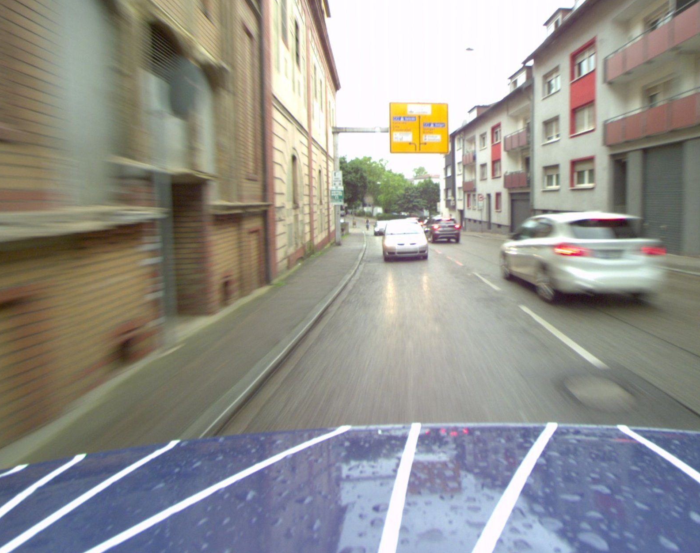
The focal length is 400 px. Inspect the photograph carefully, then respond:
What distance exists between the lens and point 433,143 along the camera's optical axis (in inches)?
865

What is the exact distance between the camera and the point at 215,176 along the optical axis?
288 inches

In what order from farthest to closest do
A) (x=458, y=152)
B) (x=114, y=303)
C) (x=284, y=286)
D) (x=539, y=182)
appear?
(x=458, y=152), (x=539, y=182), (x=284, y=286), (x=114, y=303)

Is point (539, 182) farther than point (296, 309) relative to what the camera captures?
Yes

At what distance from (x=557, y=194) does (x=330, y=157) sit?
529 inches

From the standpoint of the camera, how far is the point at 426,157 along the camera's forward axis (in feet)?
75.5

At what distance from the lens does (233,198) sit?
757 cm

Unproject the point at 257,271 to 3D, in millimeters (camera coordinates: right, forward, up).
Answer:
(-1866, 9056, 139)

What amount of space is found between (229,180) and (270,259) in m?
2.92

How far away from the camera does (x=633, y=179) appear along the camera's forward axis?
1409 cm

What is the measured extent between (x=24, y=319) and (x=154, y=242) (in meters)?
1.59

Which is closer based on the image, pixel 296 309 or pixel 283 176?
pixel 296 309

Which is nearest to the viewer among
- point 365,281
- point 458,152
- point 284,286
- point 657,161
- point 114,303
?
point 114,303

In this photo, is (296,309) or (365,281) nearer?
(296,309)

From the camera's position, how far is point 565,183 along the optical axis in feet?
64.7

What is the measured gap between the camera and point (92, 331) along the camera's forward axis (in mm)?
4071

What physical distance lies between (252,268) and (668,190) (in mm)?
14002

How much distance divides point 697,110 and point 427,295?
1051cm

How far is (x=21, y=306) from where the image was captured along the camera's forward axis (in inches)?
126

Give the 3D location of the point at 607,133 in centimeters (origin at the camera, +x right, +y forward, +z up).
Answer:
(1115, 1517, 611)

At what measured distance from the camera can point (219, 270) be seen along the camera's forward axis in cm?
698

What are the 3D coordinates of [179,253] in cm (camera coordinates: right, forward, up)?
(-238, 634, 37)

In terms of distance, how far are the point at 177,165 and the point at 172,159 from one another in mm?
133
